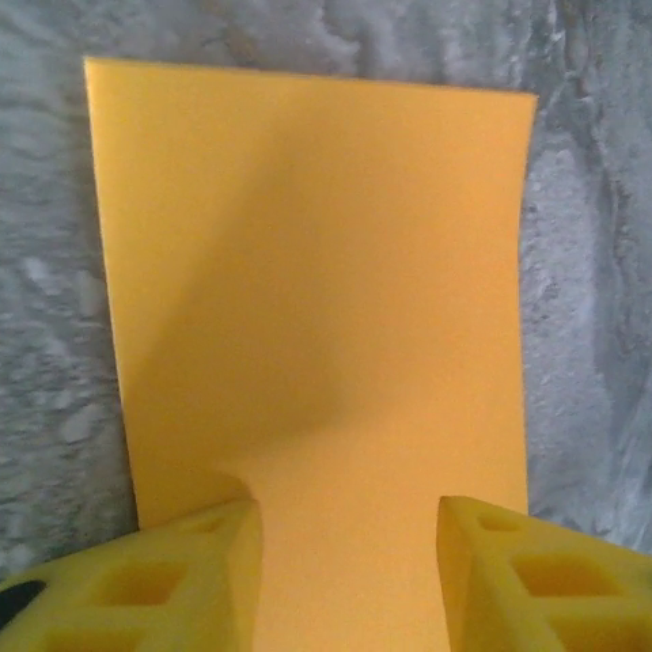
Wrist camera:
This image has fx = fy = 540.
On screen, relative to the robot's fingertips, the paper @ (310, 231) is higher.
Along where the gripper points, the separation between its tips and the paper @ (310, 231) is 0.011 metres.
